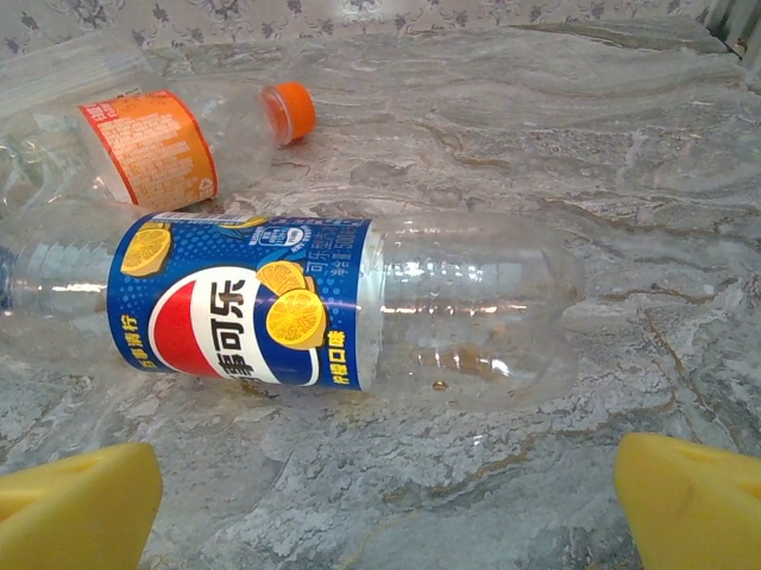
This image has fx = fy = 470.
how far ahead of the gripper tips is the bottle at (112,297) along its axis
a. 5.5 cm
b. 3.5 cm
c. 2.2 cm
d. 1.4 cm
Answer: a
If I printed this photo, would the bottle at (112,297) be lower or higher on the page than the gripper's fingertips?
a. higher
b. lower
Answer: a
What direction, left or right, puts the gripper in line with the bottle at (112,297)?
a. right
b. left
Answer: b
